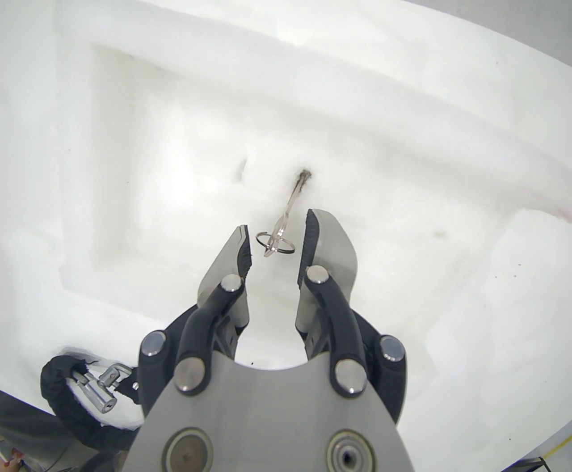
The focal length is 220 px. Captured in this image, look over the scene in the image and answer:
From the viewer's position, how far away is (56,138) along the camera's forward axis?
140mm

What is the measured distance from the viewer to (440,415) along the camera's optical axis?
228 mm

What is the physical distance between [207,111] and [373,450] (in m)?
0.151

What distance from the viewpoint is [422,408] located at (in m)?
0.224

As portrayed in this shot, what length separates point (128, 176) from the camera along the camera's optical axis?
144mm

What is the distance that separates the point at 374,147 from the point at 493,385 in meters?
0.293

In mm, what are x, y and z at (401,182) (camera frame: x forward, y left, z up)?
(120, -71, 26)

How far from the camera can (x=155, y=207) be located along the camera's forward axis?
0.478 ft

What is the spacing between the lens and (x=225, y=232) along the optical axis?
0.148 meters

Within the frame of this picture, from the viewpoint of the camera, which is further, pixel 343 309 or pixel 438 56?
pixel 438 56

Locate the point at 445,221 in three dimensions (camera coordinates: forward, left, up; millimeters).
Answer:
(127, -103, 4)

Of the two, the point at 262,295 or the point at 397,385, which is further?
the point at 262,295

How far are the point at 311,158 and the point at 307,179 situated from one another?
12 mm

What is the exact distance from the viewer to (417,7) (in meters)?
0.094

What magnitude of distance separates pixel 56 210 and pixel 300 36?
21.8 centimetres

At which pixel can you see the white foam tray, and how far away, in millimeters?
(313,58), 103 millimeters

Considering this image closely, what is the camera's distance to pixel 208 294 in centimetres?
8.7

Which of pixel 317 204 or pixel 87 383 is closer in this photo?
pixel 317 204
